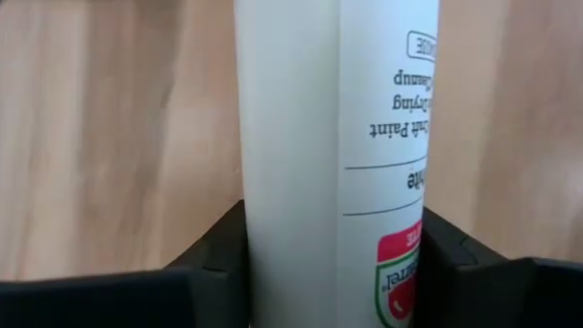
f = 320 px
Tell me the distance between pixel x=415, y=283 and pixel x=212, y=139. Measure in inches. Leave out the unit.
3
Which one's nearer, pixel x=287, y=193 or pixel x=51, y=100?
pixel x=287, y=193
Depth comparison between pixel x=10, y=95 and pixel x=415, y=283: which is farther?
pixel x=10, y=95
